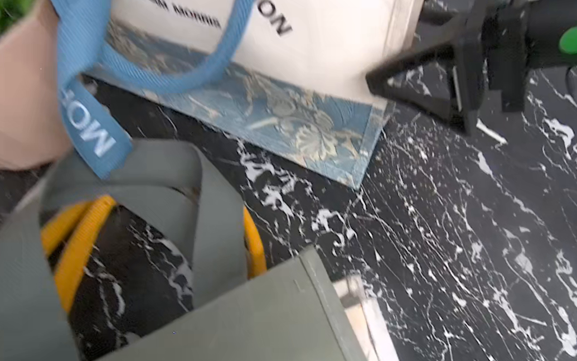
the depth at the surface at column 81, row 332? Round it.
The camera is 12 inches from the surface at column 81, row 332.

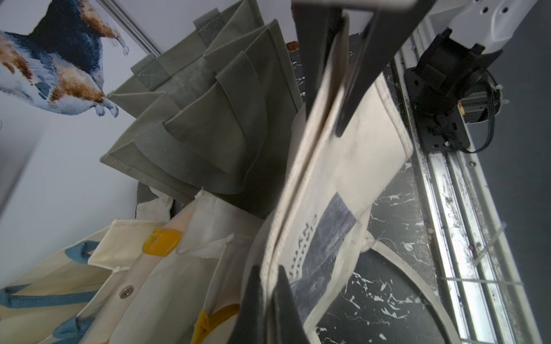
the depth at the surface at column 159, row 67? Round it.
The camera is 11 inches from the surface at column 159, row 67.

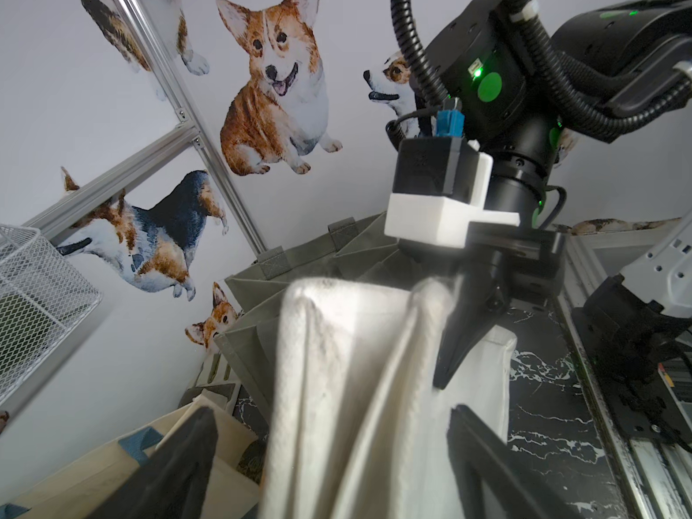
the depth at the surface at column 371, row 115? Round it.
The camera is 25 inches from the surface at column 371, row 115.

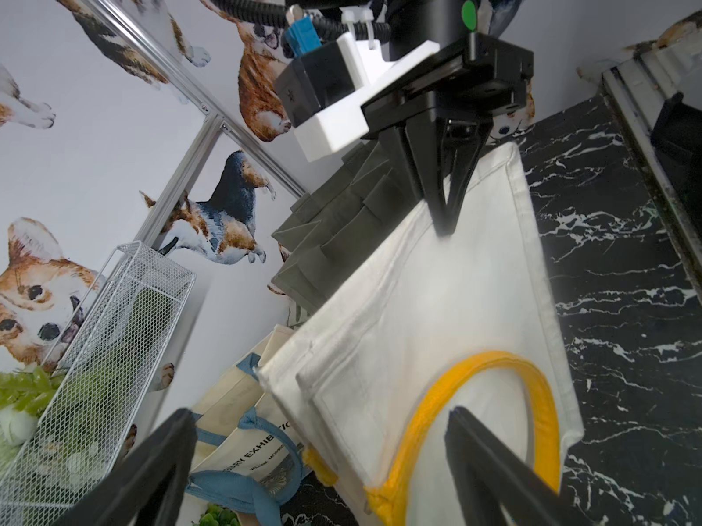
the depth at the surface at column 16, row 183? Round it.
The camera is 17 inches from the surface at column 16, row 183.

